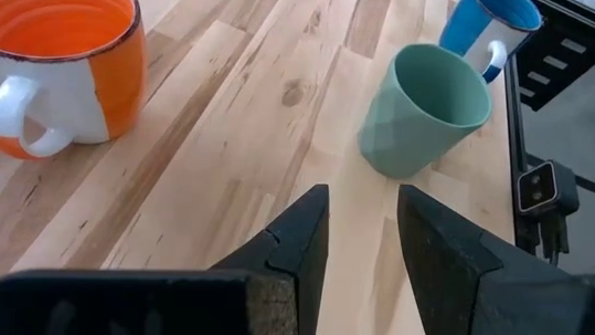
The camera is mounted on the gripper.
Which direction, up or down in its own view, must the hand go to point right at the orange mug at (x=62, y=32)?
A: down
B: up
B: up
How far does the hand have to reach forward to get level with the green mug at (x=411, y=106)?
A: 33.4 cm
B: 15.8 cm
B: 15.8 cm
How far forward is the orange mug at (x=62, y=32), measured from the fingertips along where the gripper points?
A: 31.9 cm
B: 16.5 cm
B: 16.5 cm
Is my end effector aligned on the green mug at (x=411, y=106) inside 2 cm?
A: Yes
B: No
B: No
